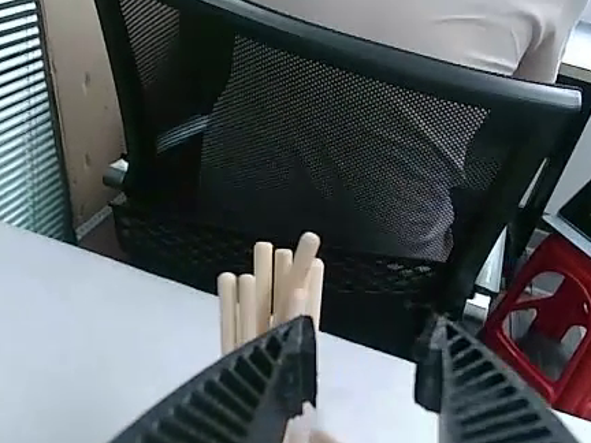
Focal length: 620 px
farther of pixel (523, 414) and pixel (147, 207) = pixel (147, 207)
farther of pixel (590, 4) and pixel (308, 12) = pixel (590, 4)
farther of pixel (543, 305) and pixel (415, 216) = pixel (543, 305)
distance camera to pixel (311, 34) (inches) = 20.0
